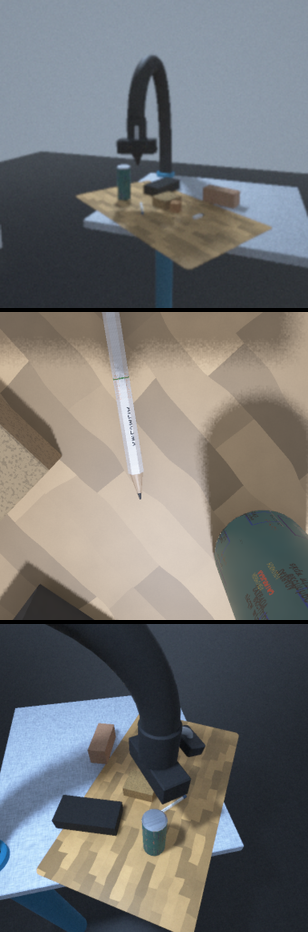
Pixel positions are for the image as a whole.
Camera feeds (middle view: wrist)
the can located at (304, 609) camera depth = 5.9 inches.
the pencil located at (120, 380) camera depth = 8.7 inches.
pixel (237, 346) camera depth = 8.9 inches.
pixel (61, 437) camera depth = 9.2 inches.
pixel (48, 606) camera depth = 9.5 inches.
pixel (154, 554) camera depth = 9.9 inches.
